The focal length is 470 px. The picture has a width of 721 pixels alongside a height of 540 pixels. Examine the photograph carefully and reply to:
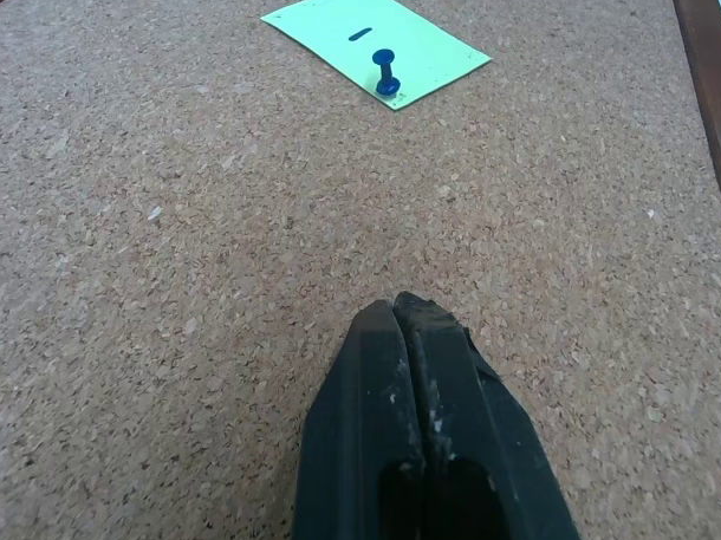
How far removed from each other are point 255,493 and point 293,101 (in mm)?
117

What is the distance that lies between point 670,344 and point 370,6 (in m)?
0.164

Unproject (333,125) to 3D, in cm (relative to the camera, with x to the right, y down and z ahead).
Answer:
(-0.8, -4.5, 14.5)

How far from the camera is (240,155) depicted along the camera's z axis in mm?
135

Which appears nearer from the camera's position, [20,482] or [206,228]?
[20,482]

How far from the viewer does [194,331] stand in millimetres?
103

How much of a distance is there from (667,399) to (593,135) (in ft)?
0.287

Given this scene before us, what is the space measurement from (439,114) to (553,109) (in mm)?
40

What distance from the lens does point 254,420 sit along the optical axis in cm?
9.2

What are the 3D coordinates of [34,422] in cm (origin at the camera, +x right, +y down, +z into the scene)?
(-6.4, 3.0, 9.0)

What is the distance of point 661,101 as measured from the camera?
162 millimetres

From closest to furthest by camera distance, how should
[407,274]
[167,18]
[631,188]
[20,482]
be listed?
1. [20,482]
2. [407,274]
3. [631,188]
4. [167,18]

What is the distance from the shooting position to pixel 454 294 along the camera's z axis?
0.366 ft

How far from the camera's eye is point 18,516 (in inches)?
3.17

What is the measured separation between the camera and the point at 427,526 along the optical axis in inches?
2.35

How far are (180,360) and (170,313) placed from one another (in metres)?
0.012

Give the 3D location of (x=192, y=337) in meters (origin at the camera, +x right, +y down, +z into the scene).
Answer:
(-0.037, 0.015, 0.102)

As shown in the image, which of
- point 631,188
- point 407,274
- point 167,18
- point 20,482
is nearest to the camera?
point 20,482

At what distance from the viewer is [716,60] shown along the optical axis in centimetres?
17.6

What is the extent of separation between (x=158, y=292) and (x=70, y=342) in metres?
0.021

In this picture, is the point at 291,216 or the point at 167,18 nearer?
the point at 291,216

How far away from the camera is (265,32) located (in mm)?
174
